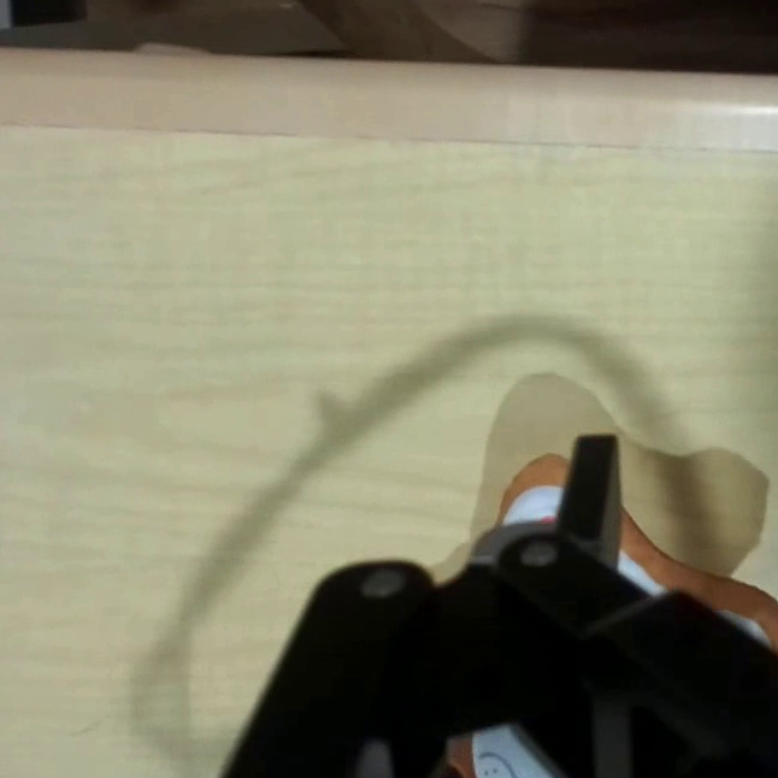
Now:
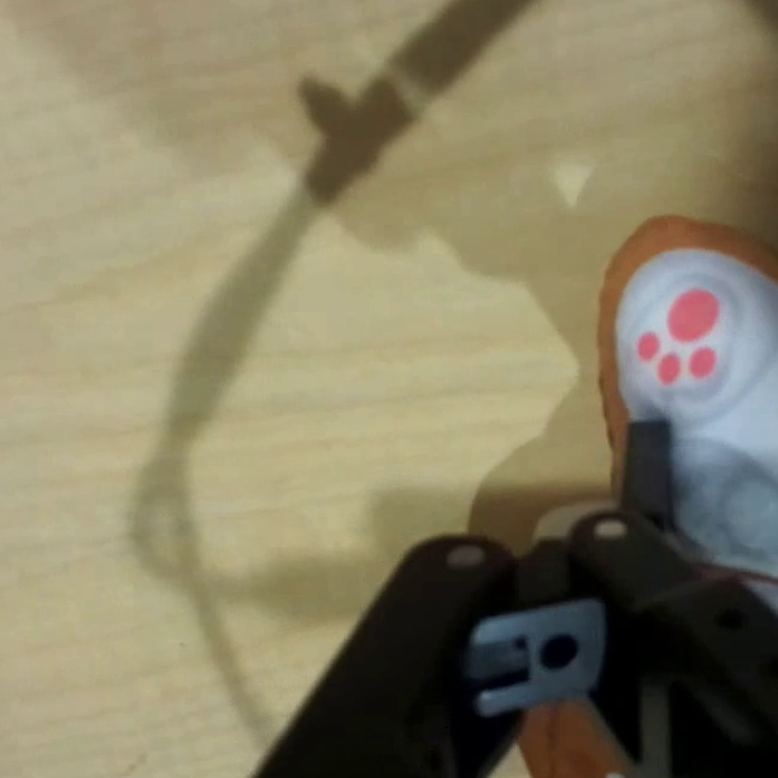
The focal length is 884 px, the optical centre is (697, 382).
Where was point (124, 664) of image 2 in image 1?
[113, 648]
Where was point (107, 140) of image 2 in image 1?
[237, 311]
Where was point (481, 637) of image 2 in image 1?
on the gripper
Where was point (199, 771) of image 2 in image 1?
[135, 742]
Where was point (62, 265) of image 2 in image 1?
[178, 376]
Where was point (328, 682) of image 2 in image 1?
on the gripper
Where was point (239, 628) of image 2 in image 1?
[204, 639]
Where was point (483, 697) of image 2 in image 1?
on the gripper
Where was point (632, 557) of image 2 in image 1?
on the gripper
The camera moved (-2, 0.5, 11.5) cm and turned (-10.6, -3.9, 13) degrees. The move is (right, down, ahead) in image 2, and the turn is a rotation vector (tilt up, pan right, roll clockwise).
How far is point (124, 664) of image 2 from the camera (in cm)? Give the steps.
Match in image 1: (113, 648)
Lens distortion: small
Corrected for the turn = (113, 648) rotated by (10.6, 3.9, -13) degrees = (270, 578)
Shift in x = 270 - 124 = 146 px
Pixels from centre = 270 - 697 = -427 px
Depth = (focal length · move right - pixels from centre · move ahead) / shift = (884 · (-2) - (-427) · 11.5) / 146 = (-1768 - (-4910.5)) / 146 = 3142.5 / 146 = 21.5 cm
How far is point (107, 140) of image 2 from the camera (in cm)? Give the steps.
Match in image 1: (237, 311)
Lens distortion: small
Corrected for the turn = (237, 311) rotated by (10.6, 3.9, -13) degrees = (280, 248)
Shift in x = 280 - 107 = 173 px
Pixels from centre = 280 - 697 = -417 px
Depth = (focal length · move right - pixels from centre · move ahead) / shift = (884 · (-2) - (-417) · 11.5) / 173 = (-1768 - (-4795.5)) / 173 = 3027.5 / 173 = 17.5 cm
